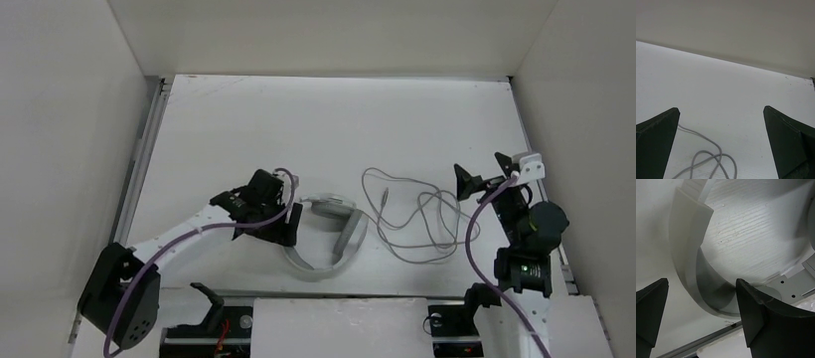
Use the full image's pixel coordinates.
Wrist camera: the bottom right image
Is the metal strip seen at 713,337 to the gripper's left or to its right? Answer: Right, as far as I can tell.
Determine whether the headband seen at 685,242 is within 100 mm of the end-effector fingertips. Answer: Yes.
